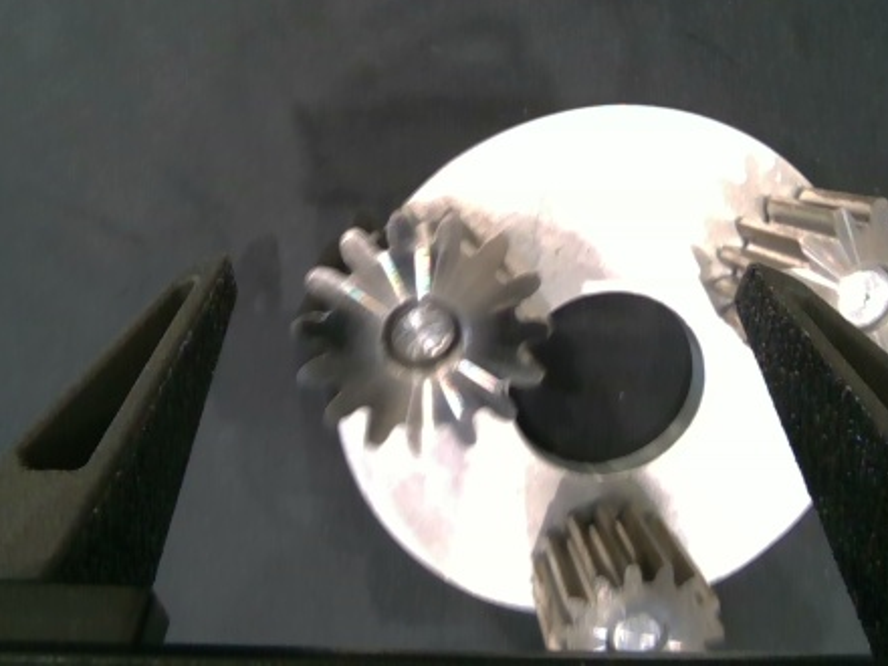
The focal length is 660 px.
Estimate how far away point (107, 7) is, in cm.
14.7
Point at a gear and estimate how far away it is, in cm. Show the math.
Position in the image: (420, 334)
Edges: (295, 325), (543, 335)
Apparent size = sqrt((543 - 295)^2 + (335 - 325)^2) = 248 px
Physical size: about 5.1 cm
Distance = focal length * physical size / apparent size = 660 * 5.1 / 248 = 13.6 cm
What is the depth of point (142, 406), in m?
0.09
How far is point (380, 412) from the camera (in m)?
0.14
